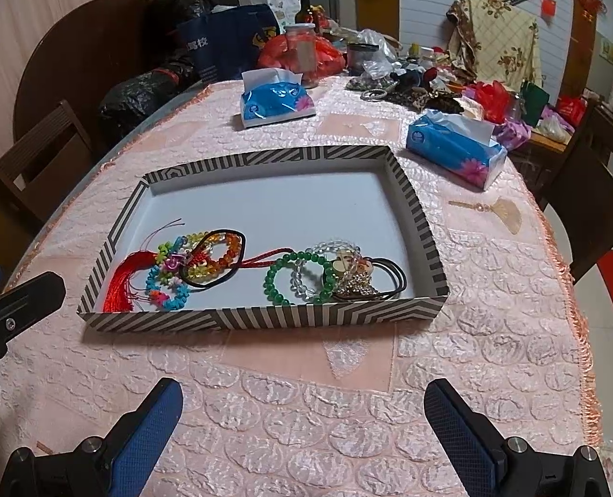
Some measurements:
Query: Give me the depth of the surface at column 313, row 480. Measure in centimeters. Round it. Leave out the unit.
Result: 15
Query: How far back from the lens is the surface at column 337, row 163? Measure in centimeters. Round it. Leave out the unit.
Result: 38
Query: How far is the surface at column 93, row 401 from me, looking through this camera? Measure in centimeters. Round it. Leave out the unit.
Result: 19
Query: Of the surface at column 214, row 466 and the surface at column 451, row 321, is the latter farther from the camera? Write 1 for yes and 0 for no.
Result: 1
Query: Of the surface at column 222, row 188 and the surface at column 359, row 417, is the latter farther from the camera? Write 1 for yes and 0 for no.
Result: 0
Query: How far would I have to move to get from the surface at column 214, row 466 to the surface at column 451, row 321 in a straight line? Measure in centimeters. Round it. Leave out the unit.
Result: 22
